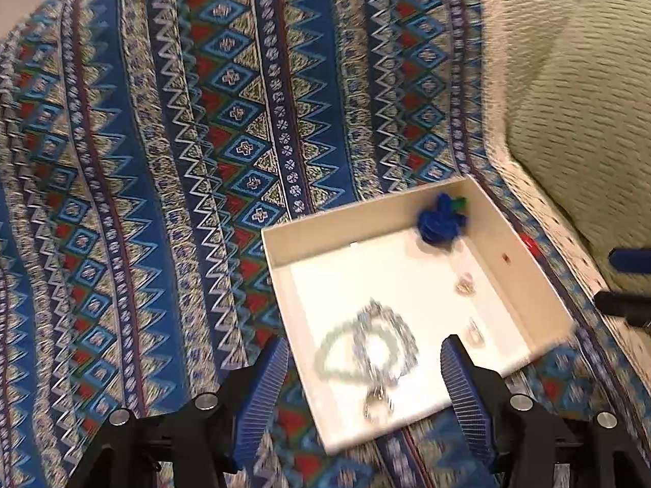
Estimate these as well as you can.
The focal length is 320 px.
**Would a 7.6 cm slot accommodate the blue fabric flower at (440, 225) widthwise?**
Yes.

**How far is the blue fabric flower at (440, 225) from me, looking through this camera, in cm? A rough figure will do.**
28 cm.

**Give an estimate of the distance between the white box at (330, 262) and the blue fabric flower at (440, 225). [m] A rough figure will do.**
0.11 m.

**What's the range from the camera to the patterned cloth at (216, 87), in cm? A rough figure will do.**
24 cm.

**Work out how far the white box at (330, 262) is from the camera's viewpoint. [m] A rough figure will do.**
0.29 m.

